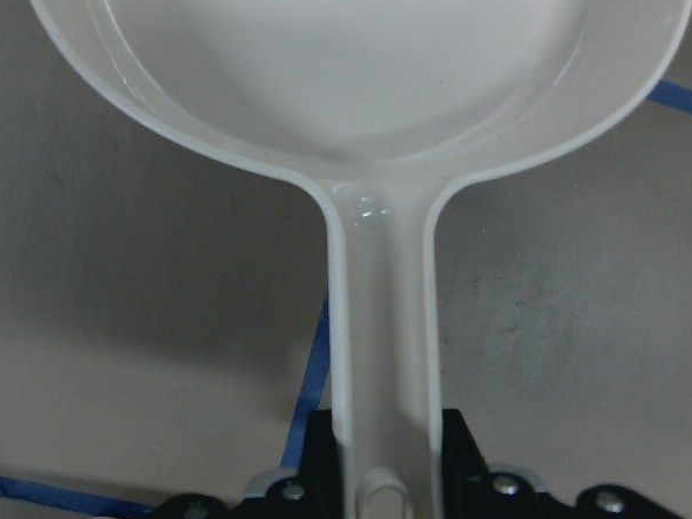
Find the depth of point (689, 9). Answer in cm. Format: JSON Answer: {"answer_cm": 17.0}
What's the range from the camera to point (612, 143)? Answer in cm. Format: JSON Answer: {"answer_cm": 23.7}
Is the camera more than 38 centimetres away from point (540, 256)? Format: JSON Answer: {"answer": false}
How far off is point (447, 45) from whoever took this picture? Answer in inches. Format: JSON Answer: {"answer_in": 8.4}
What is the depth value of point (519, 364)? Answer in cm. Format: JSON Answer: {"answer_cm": 24.5}
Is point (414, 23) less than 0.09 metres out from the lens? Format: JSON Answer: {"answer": false}
